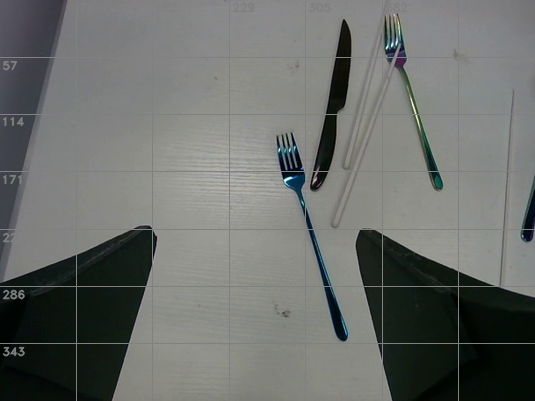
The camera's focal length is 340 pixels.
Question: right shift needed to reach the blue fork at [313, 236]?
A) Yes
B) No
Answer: A

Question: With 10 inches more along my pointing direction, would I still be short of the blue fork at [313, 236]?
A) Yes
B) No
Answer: B

